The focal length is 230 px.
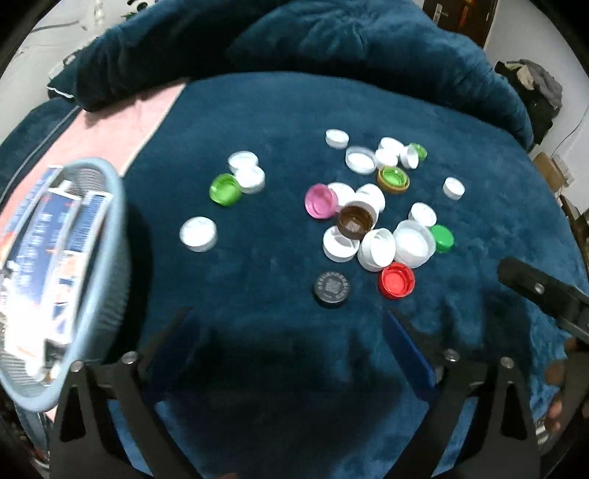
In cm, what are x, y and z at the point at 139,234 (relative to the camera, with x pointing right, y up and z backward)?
(-15.6, 1.1, -19.1)

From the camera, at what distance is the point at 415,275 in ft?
0.580

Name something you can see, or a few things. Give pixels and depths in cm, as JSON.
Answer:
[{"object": "grey-blue basket", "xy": [107, 265], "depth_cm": 10.2}, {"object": "dark blue blanket", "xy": [276, 122], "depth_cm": 29.3}]

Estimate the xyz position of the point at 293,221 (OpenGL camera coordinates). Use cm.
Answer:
(0.0, 2.0, -20.4)

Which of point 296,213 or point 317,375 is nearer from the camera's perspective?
point 317,375

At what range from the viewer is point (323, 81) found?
15.55 inches

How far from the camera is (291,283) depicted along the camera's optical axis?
6.84 inches

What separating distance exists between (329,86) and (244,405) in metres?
0.522

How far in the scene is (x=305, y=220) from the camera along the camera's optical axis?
0.673 ft

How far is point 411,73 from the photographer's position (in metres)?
0.356

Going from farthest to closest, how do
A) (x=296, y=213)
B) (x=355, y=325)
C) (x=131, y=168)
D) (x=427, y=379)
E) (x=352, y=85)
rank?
(x=352, y=85), (x=131, y=168), (x=296, y=213), (x=355, y=325), (x=427, y=379)

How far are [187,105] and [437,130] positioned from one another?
47.0 cm

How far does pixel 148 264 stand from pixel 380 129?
35.2 cm

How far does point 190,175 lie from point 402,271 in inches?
9.43

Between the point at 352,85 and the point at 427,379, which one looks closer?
the point at 427,379

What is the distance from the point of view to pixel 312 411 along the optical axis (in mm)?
125

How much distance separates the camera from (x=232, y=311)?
0.161 metres

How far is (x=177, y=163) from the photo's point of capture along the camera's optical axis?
0.244m
